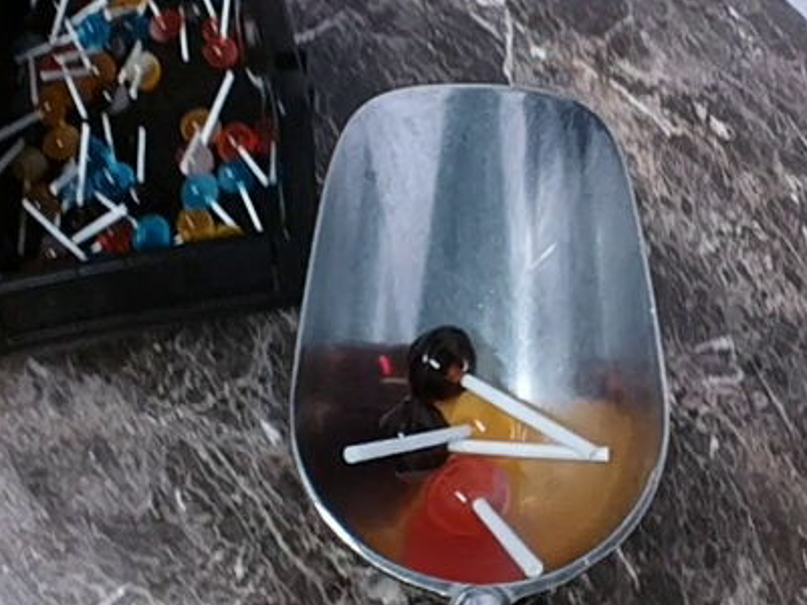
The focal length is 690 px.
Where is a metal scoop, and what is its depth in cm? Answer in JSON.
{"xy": [477, 214], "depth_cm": 13.1}
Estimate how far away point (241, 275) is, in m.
0.20
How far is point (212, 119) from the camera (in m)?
0.25
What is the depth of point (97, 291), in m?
0.19
